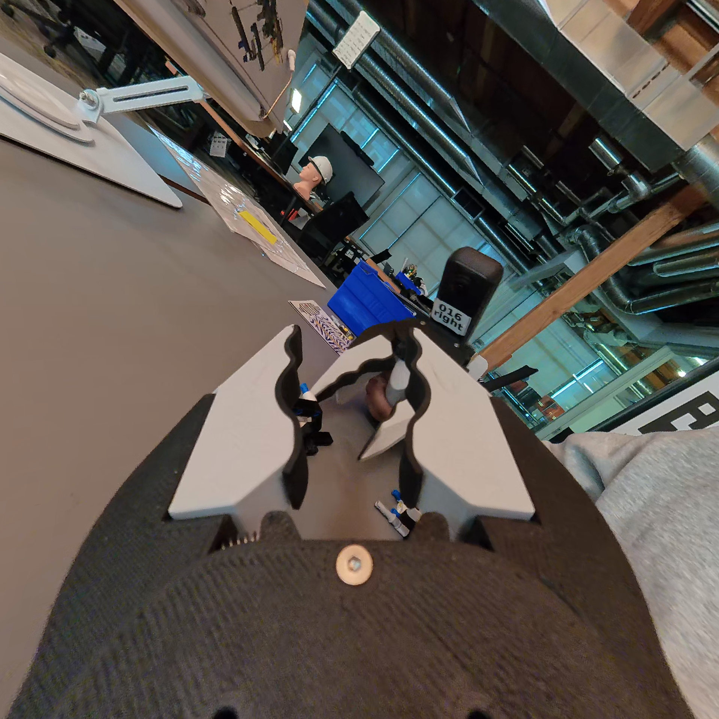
### The black beam at <311, 420> or the blue bin at <361, 303>: which one is farther away from the camera?
(A) the black beam
(B) the blue bin
B

### Estimate the true distance between the black beam at <311, 420> and the blue bin at <361, 303>.
(A) 0.62 m
(B) 1.06 m
(C) 0.37 m
(D) 0.22 m
C

### Point <413, 21> is how far from point <317, 216>?
(A) 7.91 m
(B) 16.40 m
(C) 3.81 m
(D) 34.01 m
C

### Report the depth value at point <151, 71>.
(A) 3.72 m
(B) 1.74 m
A

### Say the depth of point <317, 216>.
(A) 4.56 m
(B) 2.35 m
B

### whether point <129, 193> is farther from the viewer than point <495, 164>
(A) No
(B) Yes
A

